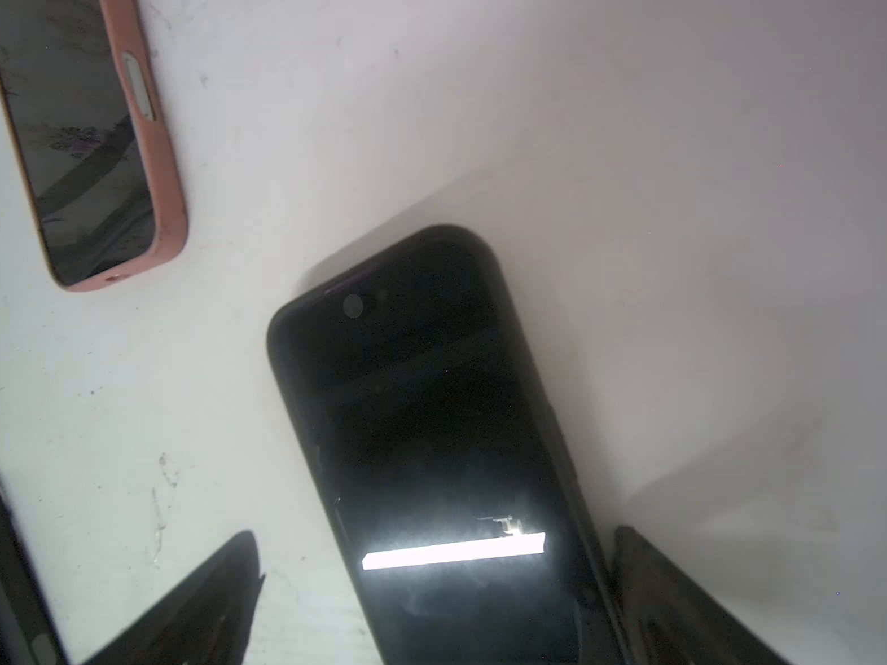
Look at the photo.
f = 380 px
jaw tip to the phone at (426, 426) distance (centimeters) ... 2.9
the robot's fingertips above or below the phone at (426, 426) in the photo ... below
